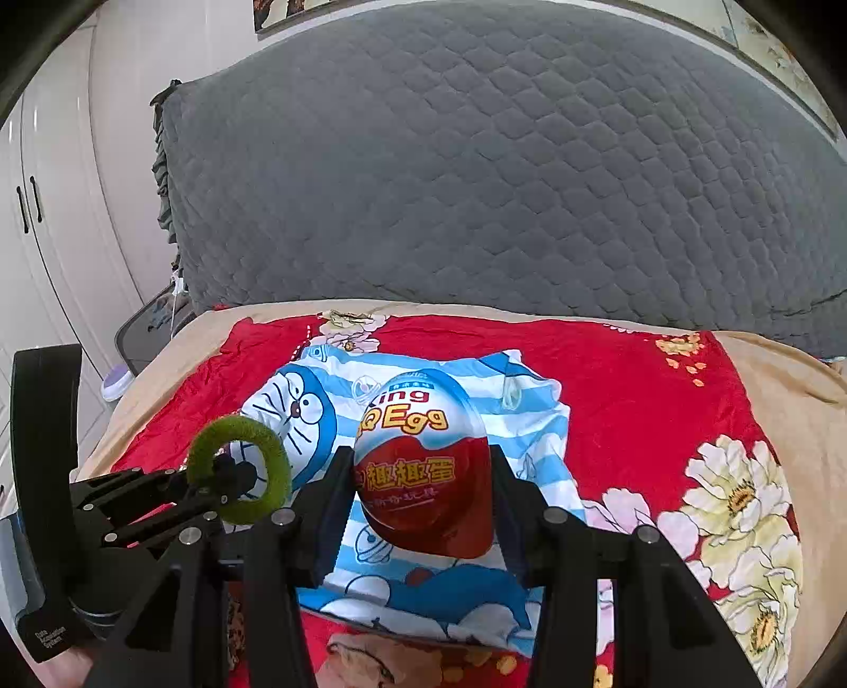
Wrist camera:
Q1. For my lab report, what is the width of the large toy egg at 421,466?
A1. The real width of the large toy egg at 421,466 is roughly 4.5 cm.

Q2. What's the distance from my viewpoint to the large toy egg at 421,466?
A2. The depth at the large toy egg at 421,466 is 9.4 cm.

